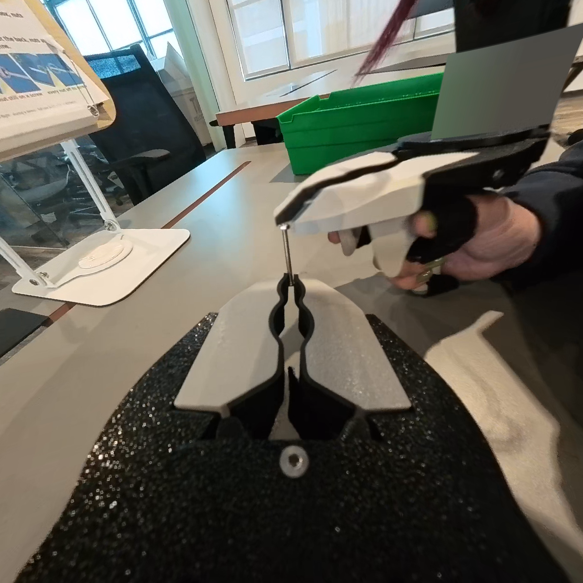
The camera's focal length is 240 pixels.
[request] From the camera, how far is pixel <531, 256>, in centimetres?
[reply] 17.2 centimetres.
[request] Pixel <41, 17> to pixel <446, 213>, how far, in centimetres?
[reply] Straight line: 52.2 centimetres.
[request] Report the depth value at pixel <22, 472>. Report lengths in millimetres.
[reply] Estimated at 164 millimetres.
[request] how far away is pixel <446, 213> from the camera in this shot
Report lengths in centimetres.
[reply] I'd say 12.4 centimetres.
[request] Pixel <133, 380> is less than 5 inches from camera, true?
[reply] No.
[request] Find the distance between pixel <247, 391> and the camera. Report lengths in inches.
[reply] That's 2.6 inches.
